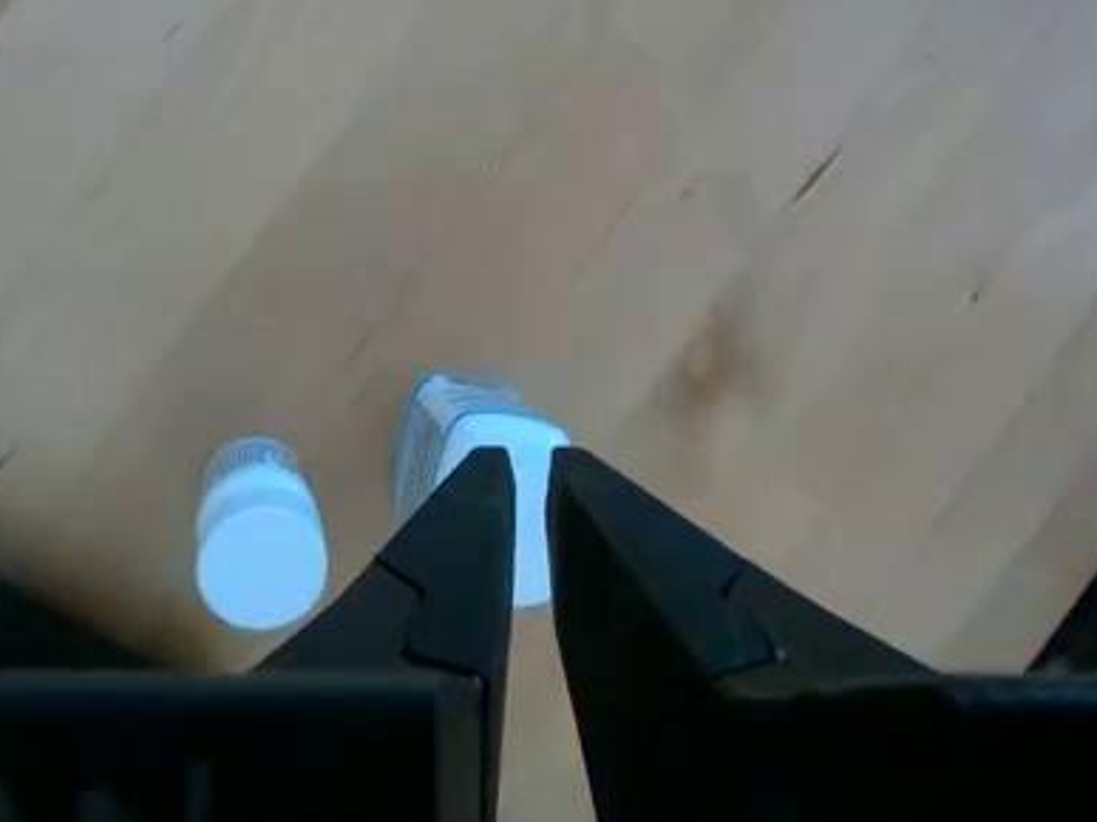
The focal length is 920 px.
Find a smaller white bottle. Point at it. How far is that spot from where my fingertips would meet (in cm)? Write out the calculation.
Where the fingertips would meet: pixel (525, 494), depth ≈ 11.0 cm
Smaller white bottle: pixel (259, 539), depth ≈ 22.9 cm
Ahead = object depth − fingertip depth = 22.9 − 11.0 = 11.9 cm
Right of the fingertips ≈ -5.5 cm
Down from the fingertips ≈ 3.2 cm
Straight-line distance = √(ahead² + right² + down²) = √(11.9² + (-5.5)² + 3.2²) = 13.5 cm
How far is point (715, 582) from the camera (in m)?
0.07
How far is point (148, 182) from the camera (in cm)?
27.1
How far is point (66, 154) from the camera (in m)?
0.26
